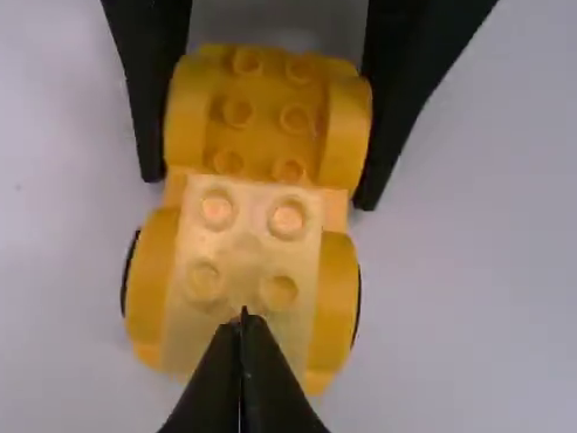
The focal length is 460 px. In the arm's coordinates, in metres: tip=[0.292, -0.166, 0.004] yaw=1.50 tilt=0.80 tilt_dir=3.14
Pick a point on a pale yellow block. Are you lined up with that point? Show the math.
Pale yellow block: at (233, 286)
Going straight down, the gripper lands at: (251, 343)
Gap right in the image ≈ -0.002 m
Gap up in the image ≈ 0.013 m
Image right, in the arm's axes = (cos(yaw), sin(yaw)) = (cos(1.50), sin(1.50)) = (0.071, 0.997)
Image up, in the arm's axes = (-sin(yaw), cos(yaw)) = (-0.997, 0.071)
Move = gap right * image right + gap up * image up = -0.002 * (0.071, 0.997) + 0.013 * (-0.997, 0.071) = (-0.013, -0.001) m
New position = tip + move = (0.292, -0.166) + (-0.013, -0.001) = (0.279, -0.167) m
Length of the move = sqrt((-0.013)^2 + (-0.001)^2) = 0.013 m
Lined up (within 0.02 m)? 0.013 < 0.02, so yes
